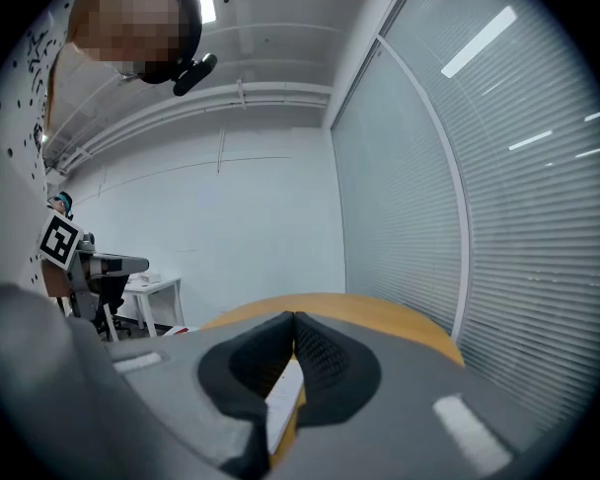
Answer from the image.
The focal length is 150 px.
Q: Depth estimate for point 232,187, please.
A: 1624mm
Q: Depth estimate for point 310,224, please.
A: 1734mm
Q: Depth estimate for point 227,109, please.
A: 1632mm
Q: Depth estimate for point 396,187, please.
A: 742mm
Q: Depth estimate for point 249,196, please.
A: 1652mm
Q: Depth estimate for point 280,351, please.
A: 91mm
